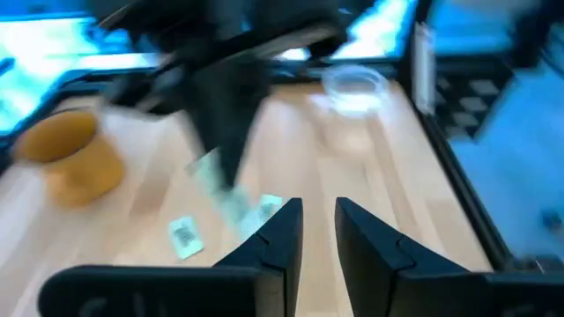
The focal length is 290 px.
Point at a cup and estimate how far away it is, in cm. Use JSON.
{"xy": [63, 144], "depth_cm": 42.7}
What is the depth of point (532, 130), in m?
1.668
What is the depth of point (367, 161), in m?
0.458
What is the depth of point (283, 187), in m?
0.432
